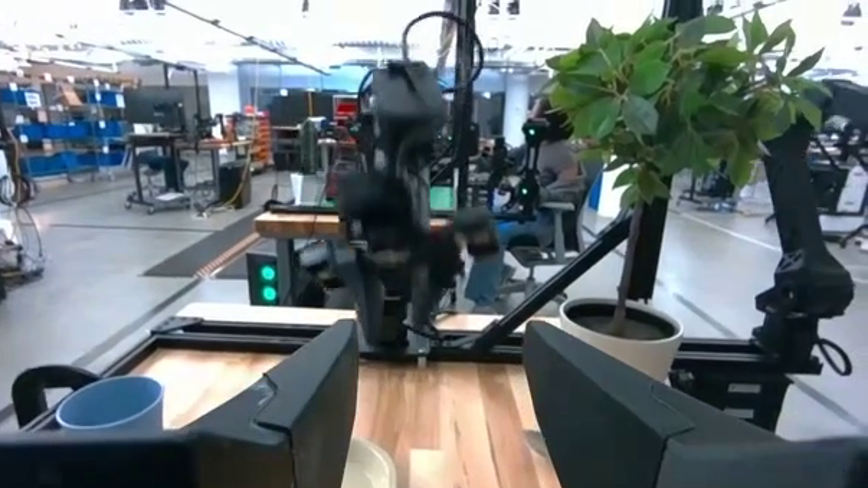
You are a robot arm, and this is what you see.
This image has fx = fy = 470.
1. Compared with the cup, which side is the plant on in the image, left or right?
right
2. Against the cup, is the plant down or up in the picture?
up
